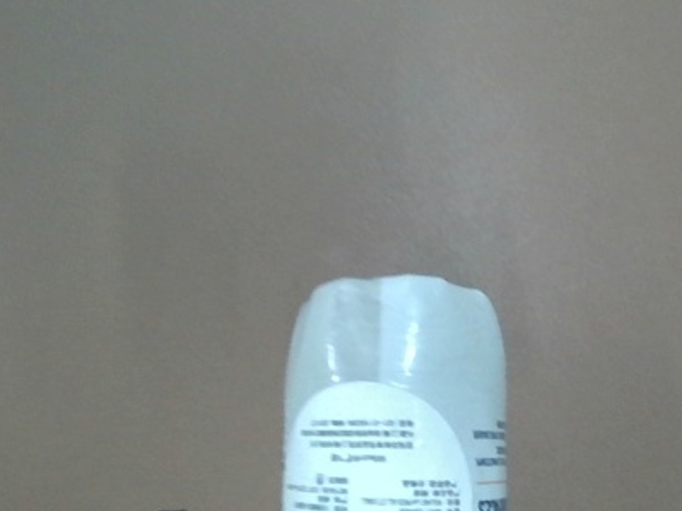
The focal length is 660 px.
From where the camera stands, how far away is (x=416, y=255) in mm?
281

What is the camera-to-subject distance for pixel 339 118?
0.304 metres

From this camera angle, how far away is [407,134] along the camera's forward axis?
0.298 meters

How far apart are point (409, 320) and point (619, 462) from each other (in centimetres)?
11.6

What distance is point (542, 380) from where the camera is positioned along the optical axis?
10.20 inches

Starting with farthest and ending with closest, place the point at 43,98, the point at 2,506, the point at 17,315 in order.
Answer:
the point at 43,98, the point at 17,315, the point at 2,506

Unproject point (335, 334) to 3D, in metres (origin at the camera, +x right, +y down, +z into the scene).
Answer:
(-0.001, 0.025, 0.208)

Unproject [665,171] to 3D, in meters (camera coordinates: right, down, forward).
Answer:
(0.142, -0.037, 0.277)

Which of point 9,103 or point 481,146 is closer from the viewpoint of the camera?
point 481,146

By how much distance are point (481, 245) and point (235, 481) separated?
0.139 metres

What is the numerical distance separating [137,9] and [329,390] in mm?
224

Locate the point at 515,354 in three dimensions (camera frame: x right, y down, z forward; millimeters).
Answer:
(71, 41, 263)

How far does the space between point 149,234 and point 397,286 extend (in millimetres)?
136

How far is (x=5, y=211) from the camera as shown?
0.312m

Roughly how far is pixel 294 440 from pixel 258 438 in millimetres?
65

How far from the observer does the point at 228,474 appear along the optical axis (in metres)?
0.266

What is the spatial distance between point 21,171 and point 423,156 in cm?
17.9

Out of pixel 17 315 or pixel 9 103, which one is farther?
pixel 9 103

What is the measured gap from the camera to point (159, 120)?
0.315m

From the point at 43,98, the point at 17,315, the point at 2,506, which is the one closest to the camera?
the point at 2,506

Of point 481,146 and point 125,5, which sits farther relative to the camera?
point 125,5

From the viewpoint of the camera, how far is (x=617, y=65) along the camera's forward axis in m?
0.294

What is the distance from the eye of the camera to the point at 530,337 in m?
0.264
